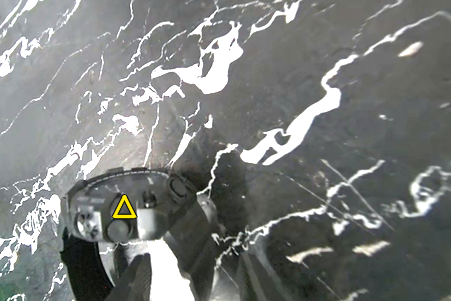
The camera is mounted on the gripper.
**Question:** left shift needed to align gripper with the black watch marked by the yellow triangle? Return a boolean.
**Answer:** true

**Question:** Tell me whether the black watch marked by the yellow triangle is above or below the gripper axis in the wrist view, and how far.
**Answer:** 2.6 centimeters up

